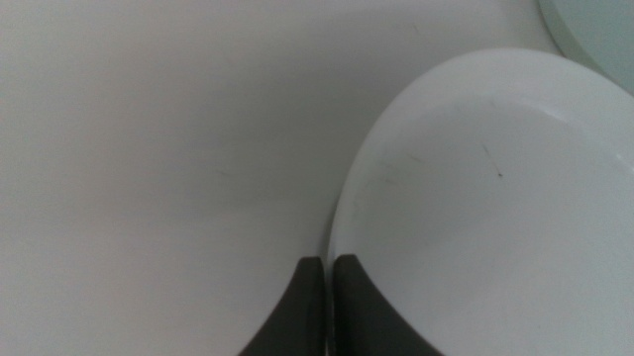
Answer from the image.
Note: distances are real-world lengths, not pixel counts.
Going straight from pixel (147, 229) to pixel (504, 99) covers 6.1 inches.
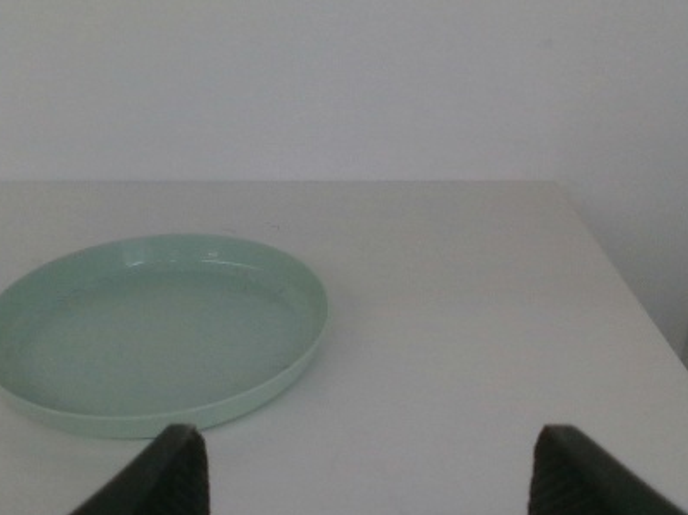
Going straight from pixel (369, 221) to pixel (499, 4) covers 7.4 inches.
